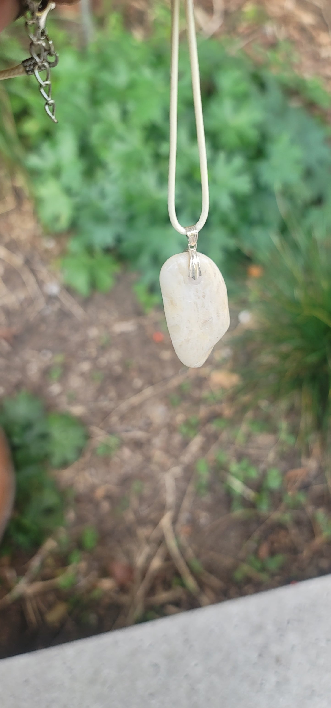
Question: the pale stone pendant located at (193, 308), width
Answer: About 18 millimeters.

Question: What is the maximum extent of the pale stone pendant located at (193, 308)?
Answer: Somewhere around 32 millimeters.

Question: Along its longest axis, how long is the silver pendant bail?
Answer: Maybe 15 millimeters.

